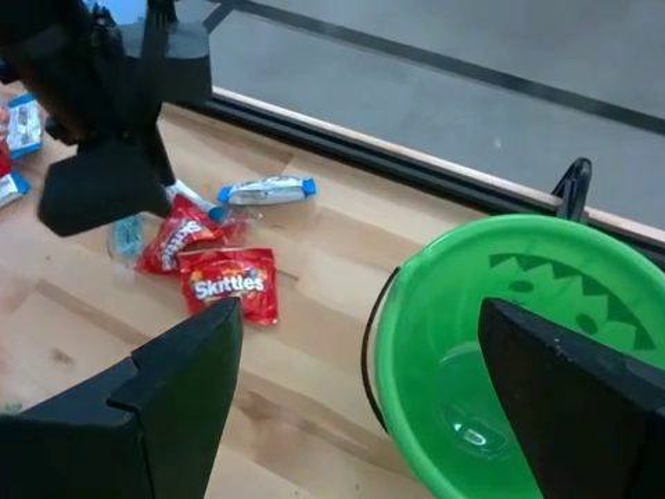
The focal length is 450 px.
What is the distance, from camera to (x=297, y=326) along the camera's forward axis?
0.38 metres

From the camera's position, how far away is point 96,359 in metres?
0.38

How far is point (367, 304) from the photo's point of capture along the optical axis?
1.254ft

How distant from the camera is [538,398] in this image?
8.3 centimetres

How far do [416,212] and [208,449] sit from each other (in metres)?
0.35

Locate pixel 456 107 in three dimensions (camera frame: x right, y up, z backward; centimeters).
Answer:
(43.0, 49.3, -156.5)

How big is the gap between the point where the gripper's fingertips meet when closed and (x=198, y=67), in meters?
0.23

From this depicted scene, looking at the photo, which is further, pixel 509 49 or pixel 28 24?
pixel 509 49

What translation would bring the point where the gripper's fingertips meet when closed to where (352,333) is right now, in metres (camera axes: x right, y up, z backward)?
(0.006, -0.051, -0.263)

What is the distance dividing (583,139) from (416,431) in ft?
5.07

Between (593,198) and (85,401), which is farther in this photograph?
(593,198)

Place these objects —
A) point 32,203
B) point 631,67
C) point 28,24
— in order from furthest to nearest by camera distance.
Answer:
point 631,67
point 32,203
point 28,24

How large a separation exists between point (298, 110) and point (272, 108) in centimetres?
117.3

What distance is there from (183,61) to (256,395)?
24.5 cm

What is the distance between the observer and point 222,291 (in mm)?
376

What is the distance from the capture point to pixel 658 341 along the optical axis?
245mm

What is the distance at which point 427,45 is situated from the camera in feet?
5.64

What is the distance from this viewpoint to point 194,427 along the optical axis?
78 millimetres

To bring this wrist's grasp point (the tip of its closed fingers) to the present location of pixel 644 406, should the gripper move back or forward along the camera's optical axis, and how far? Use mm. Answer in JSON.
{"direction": "back", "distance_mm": 50}

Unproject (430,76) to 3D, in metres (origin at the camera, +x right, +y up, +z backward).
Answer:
(0.356, 0.629, -1.641)

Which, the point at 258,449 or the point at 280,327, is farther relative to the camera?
the point at 280,327

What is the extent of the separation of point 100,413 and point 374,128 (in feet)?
5.10

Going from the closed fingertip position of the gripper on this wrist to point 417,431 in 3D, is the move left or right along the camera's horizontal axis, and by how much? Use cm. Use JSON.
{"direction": "right", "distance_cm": 3.2}

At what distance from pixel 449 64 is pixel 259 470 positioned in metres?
1.65

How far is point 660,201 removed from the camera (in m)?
1.35

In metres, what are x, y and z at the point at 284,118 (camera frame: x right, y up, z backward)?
(-0.049, 0.134, -0.460)

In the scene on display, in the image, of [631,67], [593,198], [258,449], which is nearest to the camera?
[258,449]
